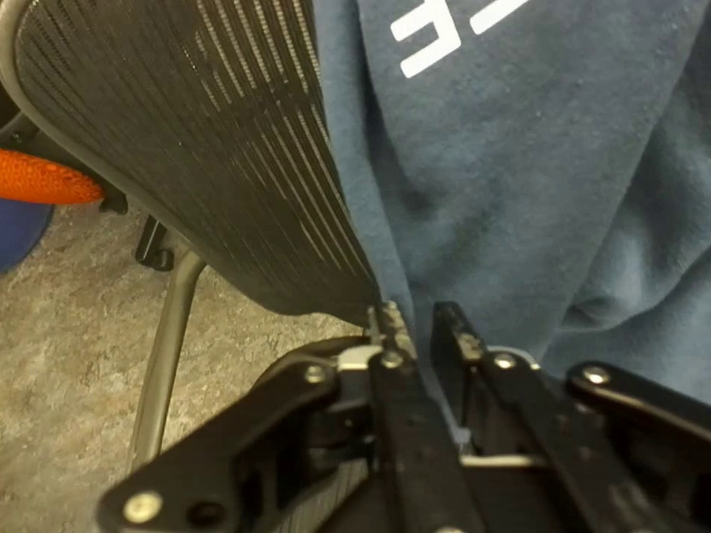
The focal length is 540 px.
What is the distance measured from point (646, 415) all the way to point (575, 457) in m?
0.030

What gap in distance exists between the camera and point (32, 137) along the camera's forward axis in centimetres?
72.7

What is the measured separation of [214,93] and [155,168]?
0.089 meters

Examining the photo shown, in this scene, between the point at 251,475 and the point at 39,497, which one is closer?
the point at 251,475

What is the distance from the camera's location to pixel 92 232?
1470 mm

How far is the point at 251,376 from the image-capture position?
1.206 m

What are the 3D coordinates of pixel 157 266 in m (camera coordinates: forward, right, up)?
(1.322, -0.495, 0.001)

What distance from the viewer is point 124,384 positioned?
1335 mm

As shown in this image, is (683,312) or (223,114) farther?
(223,114)

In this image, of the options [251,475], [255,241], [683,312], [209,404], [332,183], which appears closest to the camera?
[251,475]

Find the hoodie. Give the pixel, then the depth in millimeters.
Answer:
[503, 186], 173 millimeters

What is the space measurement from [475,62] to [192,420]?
1225 mm

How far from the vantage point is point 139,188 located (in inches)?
15.71

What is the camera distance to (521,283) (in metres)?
0.188

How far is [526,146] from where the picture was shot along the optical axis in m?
0.168

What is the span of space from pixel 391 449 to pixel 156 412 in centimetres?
45.9

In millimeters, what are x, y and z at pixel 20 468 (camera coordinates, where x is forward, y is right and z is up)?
(1390, -896, -543)

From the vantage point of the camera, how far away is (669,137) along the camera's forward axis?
0.170 m
